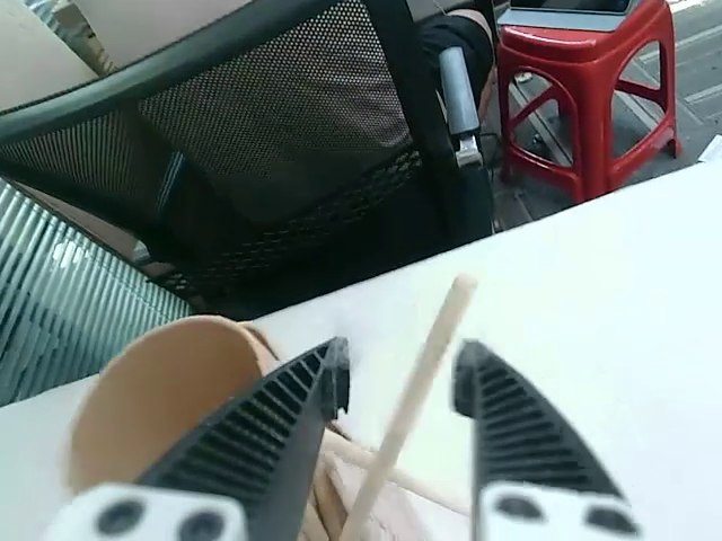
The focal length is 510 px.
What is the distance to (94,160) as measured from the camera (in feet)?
1.495

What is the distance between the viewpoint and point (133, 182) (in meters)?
0.499

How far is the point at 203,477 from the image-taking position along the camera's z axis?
0.285 ft

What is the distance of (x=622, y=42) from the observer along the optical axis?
80.8 cm

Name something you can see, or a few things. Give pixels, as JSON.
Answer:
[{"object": "leaning chopstick", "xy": [436, 338]}]

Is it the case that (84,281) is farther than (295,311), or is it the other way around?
(84,281)

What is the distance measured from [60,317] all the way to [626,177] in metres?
1.052

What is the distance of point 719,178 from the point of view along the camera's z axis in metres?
0.336

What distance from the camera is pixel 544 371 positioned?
12.32 inches

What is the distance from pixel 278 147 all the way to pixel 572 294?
0.973 ft

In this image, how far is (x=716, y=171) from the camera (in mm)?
340

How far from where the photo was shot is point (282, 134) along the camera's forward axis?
18.76 inches

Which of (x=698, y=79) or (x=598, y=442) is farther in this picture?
(x=698, y=79)

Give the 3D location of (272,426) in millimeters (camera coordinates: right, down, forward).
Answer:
(-16, 32, 100)

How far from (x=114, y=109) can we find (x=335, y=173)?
225mm

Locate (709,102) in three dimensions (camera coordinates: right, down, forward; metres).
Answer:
(0.795, -0.364, 1.148)

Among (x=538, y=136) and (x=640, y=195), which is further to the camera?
(x=538, y=136)

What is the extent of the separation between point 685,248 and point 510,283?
10.6 cm
